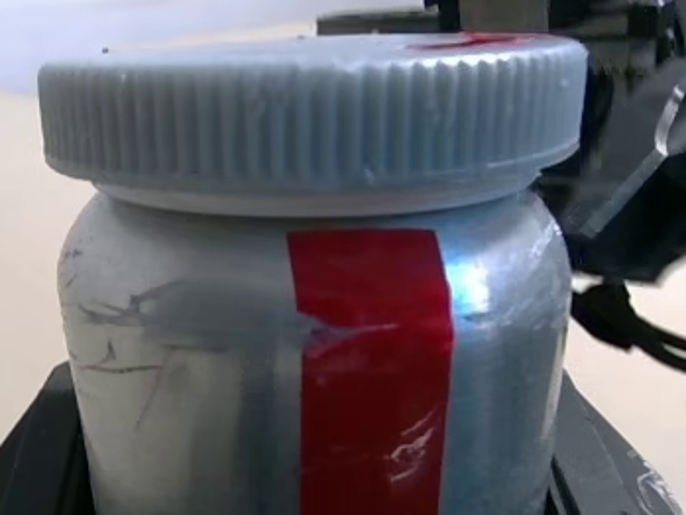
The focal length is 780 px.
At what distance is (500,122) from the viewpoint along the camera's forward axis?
0.226 feet

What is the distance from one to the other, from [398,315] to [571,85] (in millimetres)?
27

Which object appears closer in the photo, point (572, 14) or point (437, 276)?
point (437, 276)

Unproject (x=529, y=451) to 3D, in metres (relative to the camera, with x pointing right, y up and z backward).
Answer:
(0.019, -0.020, -0.080)

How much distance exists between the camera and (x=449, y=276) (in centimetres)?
6.9

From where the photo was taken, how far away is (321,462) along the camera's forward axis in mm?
69

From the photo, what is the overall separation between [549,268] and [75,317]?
4.7 cm

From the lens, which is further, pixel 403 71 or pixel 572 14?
pixel 572 14

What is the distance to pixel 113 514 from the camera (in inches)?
3.15

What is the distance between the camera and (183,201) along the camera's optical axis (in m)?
0.068

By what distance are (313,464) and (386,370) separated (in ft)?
0.037

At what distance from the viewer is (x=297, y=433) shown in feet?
0.224

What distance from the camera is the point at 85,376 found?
7.7cm

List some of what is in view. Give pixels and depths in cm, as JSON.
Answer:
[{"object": "grey screw cap", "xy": [315, 101], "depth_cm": 6.3}]

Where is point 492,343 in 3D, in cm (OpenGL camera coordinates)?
(1.3, -0.8, -7.1)

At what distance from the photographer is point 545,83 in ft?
0.234

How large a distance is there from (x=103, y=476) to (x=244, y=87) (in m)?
0.044
